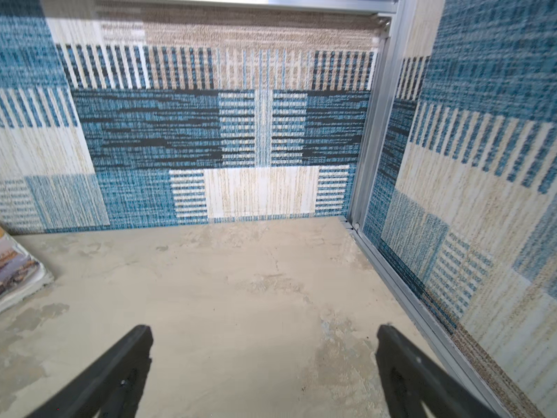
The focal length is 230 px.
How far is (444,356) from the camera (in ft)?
1.002

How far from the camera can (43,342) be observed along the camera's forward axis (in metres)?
0.270

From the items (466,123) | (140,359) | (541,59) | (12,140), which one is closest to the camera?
(140,359)

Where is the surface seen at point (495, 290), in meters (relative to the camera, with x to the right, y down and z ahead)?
(0.265, 0.093, 0.306)

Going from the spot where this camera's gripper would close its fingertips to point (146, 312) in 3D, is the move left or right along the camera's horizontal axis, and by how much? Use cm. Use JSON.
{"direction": "left", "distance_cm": 17.8}

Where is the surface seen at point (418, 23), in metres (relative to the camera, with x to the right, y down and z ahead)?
(0.224, -0.279, 0.389)

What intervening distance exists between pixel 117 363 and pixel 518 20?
1.409ft

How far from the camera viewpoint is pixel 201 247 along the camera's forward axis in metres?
0.437

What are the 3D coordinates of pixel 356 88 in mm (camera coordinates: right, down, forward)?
(153, -224, 476)

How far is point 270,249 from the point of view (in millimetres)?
448

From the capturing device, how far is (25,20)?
0.336 m

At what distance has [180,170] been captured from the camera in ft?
1.571

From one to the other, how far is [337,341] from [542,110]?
318 millimetres

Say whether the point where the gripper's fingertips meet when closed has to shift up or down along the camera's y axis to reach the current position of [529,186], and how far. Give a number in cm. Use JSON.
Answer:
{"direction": "up", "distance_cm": 7.2}

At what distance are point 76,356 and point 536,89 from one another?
568 mm

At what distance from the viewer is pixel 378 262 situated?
19.45 inches

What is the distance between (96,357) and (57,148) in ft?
1.218

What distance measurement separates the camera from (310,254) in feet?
1.449

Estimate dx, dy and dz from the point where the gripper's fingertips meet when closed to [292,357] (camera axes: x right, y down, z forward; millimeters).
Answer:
(21, 115, 187)

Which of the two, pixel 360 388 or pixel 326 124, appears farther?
pixel 326 124

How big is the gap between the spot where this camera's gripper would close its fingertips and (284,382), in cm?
20.8

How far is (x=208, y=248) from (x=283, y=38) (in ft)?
1.243

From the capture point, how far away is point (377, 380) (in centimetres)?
26.9

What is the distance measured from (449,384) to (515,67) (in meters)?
0.347

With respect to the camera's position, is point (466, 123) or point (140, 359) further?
point (466, 123)

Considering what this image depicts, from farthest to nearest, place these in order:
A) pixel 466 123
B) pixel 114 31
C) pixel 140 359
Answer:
pixel 114 31
pixel 466 123
pixel 140 359

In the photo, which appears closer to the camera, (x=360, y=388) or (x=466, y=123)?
(x=360, y=388)
